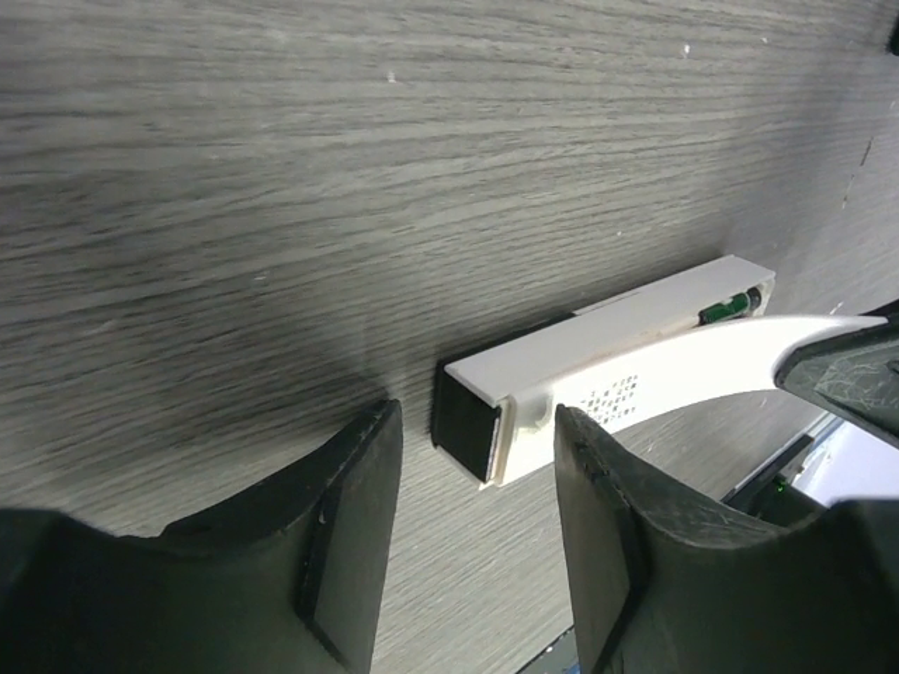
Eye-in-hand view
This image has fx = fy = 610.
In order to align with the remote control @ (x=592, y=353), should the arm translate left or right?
Right.
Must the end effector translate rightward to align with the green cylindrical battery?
Yes.
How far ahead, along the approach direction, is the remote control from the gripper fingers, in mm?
20 millimeters.
